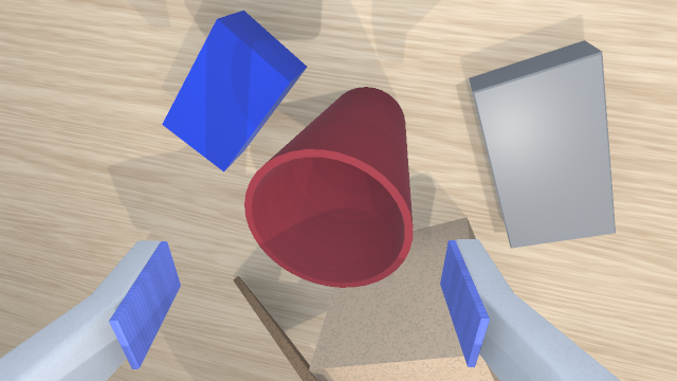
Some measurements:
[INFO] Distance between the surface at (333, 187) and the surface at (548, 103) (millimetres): 114 millimeters
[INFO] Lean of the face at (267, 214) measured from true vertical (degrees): 6 deg
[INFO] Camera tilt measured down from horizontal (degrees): 54 deg
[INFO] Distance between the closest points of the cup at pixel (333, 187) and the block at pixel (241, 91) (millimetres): 22 millimeters
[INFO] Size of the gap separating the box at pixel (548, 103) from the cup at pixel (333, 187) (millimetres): 37 millimeters
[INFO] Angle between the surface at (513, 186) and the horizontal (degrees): 0 deg
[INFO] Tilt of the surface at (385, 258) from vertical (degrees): 6 deg
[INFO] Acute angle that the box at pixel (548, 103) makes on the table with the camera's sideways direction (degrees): 67 deg
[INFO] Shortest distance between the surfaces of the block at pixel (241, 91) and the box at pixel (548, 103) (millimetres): 91 millimeters
